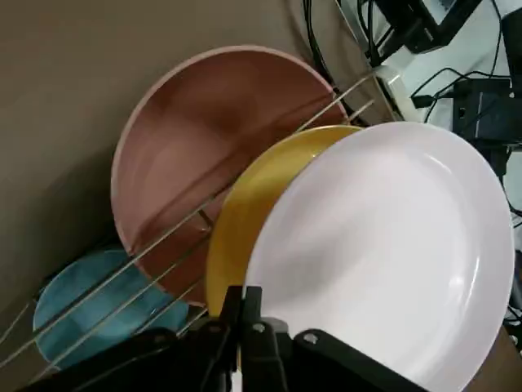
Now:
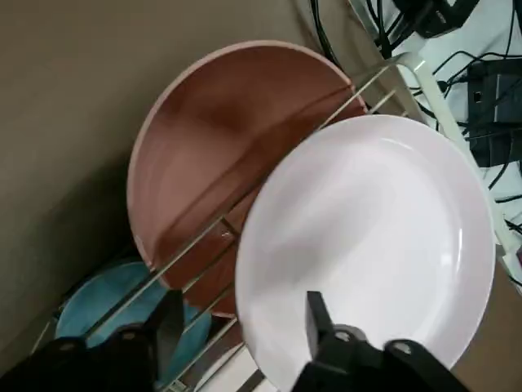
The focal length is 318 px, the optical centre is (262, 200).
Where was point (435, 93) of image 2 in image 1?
[410, 106]
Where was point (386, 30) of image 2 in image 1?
[376, 43]
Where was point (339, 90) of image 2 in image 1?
[323, 96]
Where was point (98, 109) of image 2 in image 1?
[91, 101]
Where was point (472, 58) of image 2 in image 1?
[459, 75]
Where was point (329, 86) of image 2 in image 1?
[312, 93]
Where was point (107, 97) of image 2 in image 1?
[100, 90]
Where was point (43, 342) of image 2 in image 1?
[22, 325]
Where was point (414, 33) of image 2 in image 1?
[403, 47]
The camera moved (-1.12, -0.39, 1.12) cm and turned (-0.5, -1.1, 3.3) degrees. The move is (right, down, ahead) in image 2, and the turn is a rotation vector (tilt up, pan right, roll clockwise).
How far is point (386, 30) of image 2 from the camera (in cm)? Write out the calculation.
In image 1: (376, 43)
Lens distortion: small
Corrected for the turn = (376, 43) rotated by (0.5, 1.1, -3.3) degrees = (374, 32)
Shift in x = 374 - 386 = -12 px
Pixels from centre = 374 - 262 = 112 px
Depth = (focal length · move right - pixels from centre · move ahead) / shift = (318 · (-1.12) - 112 · 1.12) / (-12) = (-356.16 - 125.44) / (-12) = -481.6 / (-12) = 40.1 cm
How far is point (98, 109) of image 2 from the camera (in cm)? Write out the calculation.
In image 1: (91, 101)
Lens distortion: small
Corrected for the turn = (91, 101) rotated by (0.5, 1.1, -3.3) degrees = (93, 109)
Shift in x = 93 - 98 = -5 px, too small to triangulate
Depth ≈ 29.8 cm
